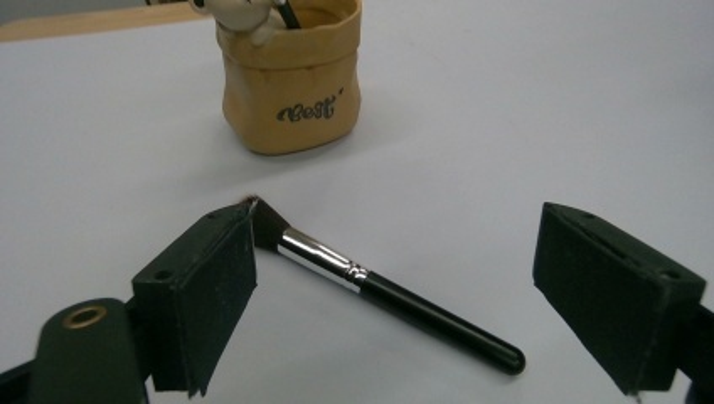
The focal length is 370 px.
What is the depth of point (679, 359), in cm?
6.5
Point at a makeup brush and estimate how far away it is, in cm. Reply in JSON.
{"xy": [278, 238], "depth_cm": 17.5}
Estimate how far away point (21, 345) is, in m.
0.145
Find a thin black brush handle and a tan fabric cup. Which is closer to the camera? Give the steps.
Thin black brush handle: at (379, 290), depth ≈ 16.0 cm
Tan fabric cup: at (290, 96), depth ≈ 19.0 cm
Comparison: 16.0 < 19.0
Answer: thin black brush handle
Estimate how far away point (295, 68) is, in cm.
17.9
